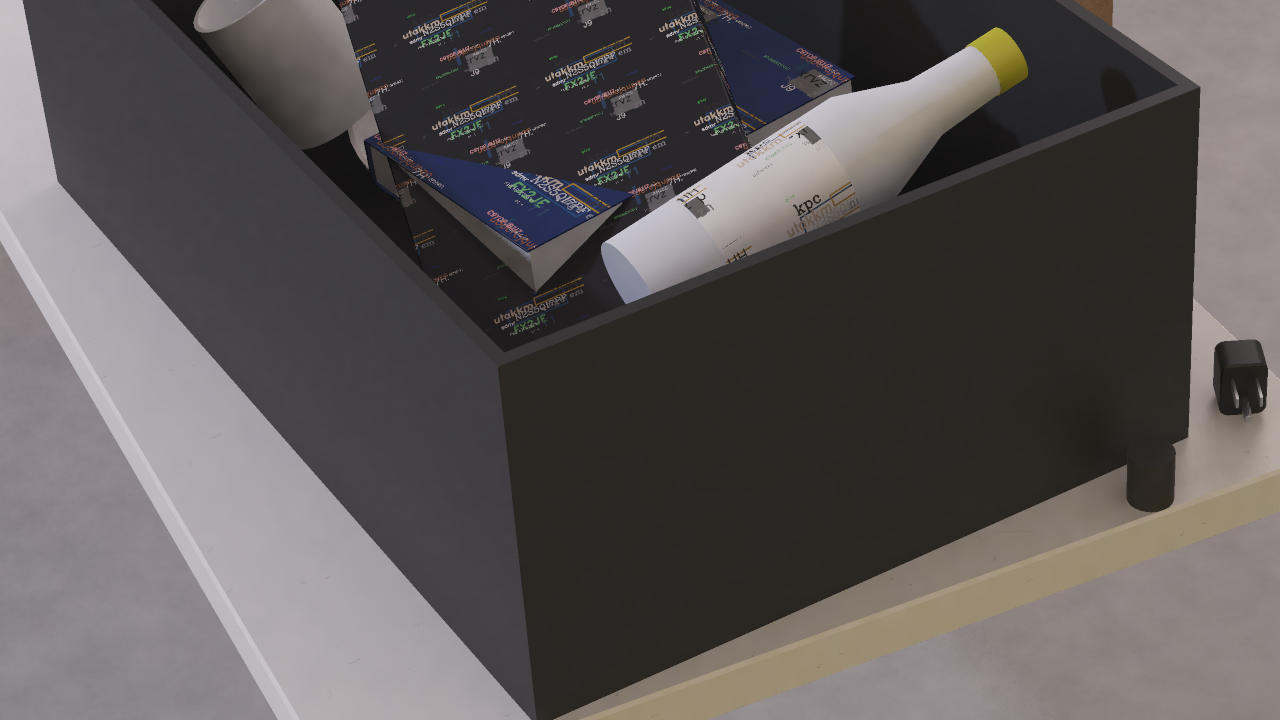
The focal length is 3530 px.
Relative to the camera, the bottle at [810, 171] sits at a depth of 1.73 metres.
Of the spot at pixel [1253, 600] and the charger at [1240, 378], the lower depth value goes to the charger at [1240, 378].
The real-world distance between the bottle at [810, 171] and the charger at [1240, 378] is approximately 0.30 metres.
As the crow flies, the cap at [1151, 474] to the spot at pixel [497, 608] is 0.35 metres.
